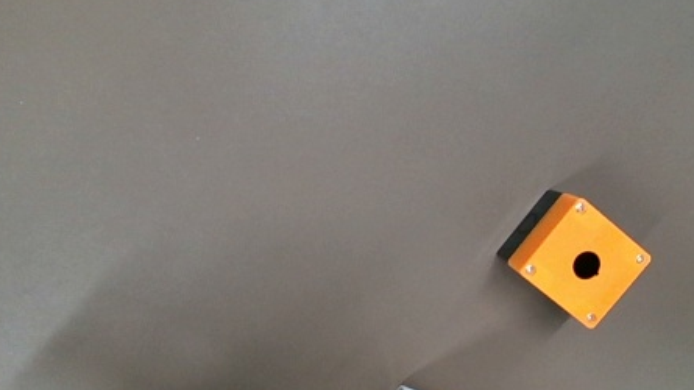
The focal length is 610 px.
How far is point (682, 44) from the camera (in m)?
0.481
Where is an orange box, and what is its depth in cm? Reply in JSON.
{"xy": [579, 258], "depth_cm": 45.8}
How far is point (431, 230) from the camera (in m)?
0.496
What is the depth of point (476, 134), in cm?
48.2
